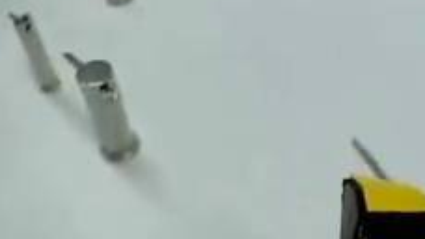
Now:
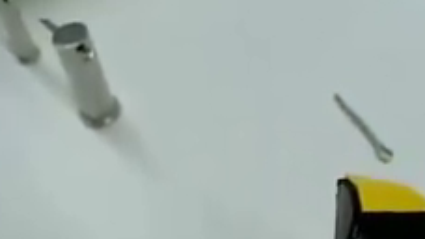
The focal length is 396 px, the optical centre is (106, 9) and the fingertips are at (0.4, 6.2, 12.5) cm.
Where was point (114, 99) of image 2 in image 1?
[134, 135]
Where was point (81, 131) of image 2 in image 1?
[99, 165]
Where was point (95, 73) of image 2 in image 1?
[117, 111]
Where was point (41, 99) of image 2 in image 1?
[60, 130]
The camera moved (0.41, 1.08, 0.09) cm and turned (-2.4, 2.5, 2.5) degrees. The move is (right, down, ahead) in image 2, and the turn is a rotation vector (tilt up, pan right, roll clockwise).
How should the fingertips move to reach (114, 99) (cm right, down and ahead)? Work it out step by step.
In image 1: (134, 135)
Lens distortion: too large to triangulate
Estimated depth: about 23.6 cm
Right of the camera = (x - centre x) * depth / focal length = (114 - 106) * 23.6 / 396 = 0.5 cm
Down from the camera = (y - centre y) * depth / focal length = (99 - 9) * 23.6 / 396 = 5.4 cm
From the fingertips = (right, down, depth) - fingertips = (0.5, 5.4, 23.6) - (0.4, 6.2, 12.5) = (0.1, -0.8, 11.1) cm
Would closing now pinch that exact spot? no
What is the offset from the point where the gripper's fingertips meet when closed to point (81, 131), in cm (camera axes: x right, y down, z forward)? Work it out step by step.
In image 1: (99, 165)
Lens distortion: too large to triangulate
Estimated depth: about 23.0 cm
Right of the camera: about -1.5 cm
Down from the camera: about 7.4 cm
From the fingertips = (right, down, depth) - fingertips = (-1.5, 7.4, 23.0) - (0.4, 6.2, 12.5) = (-1.9, 1.2, 10.5) cm
Would closing now pinch that exact spot? no
